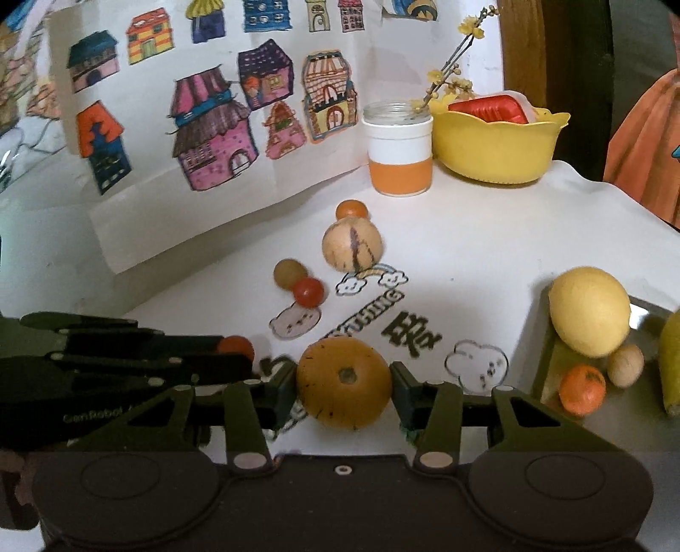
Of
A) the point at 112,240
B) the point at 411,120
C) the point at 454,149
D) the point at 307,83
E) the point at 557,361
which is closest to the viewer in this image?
the point at 557,361

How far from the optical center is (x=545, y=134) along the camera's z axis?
0.909 feet

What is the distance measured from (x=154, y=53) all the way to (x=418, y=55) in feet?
1.147

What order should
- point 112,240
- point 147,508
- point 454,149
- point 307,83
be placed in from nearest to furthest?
point 147,508
point 112,240
point 307,83
point 454,149

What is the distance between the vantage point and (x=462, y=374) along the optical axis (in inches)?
7.10

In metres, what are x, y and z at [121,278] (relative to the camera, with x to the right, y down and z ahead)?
(-0.216, -0.014, 0.254)

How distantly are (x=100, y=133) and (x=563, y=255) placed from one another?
430 mm

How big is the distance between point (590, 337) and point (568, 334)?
0.015 m

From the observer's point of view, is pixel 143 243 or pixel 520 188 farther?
pixel 520 188

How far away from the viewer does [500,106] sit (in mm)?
296

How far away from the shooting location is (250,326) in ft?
0.774

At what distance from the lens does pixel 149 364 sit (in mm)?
124

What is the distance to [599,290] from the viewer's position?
144 millimetres

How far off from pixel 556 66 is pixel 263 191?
0.538m

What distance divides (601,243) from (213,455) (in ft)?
1.276

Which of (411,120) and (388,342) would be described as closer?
(388,342)

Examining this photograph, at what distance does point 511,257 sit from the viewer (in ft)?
0.844

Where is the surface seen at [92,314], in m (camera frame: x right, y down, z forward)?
(-0.251, 0.021, 0.244)

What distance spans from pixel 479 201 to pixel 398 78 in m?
0.202

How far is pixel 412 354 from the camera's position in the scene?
0.650ft

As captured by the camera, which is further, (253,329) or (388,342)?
(253,329)

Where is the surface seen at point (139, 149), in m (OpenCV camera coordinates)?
(-0.177, -0.124, 0.212)

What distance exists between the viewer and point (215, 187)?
27.1 cm
